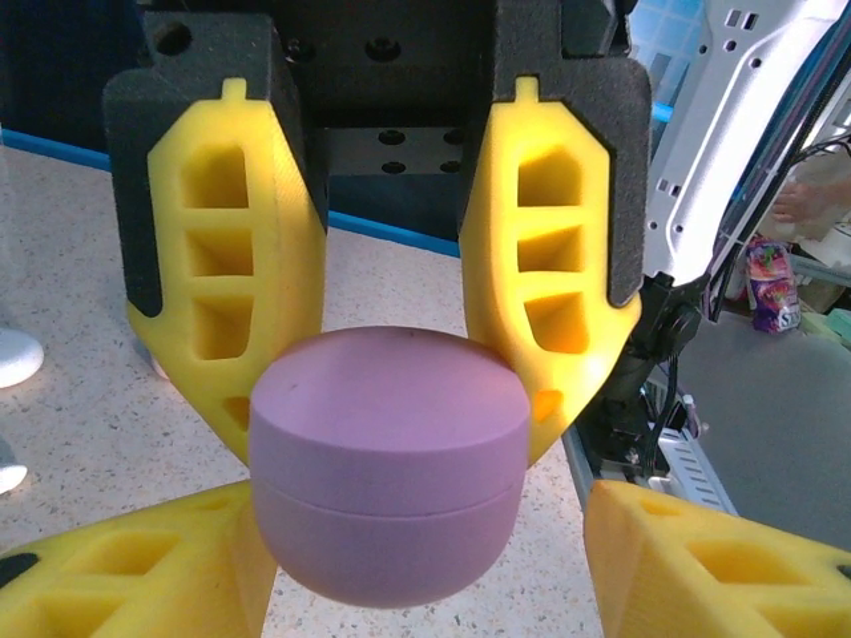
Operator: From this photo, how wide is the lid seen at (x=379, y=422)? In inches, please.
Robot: 1.4 in wide.
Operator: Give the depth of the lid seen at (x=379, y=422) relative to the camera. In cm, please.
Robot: 6.5 cm.
